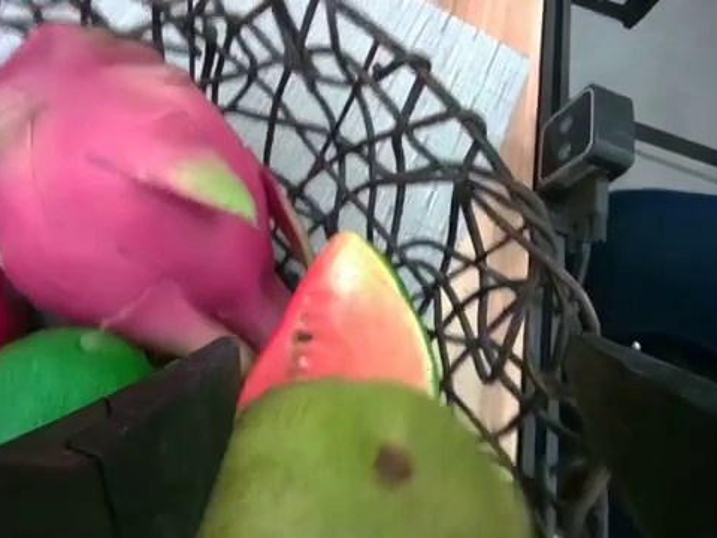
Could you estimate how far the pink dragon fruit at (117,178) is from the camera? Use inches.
5.2
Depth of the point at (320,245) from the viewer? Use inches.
9.5
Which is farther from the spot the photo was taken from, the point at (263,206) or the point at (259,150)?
point at (259,150)
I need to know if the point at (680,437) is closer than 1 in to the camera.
no
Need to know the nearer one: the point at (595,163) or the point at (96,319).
point at (96,319)
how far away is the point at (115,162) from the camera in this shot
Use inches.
5.2
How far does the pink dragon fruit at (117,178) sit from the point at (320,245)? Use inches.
4.7
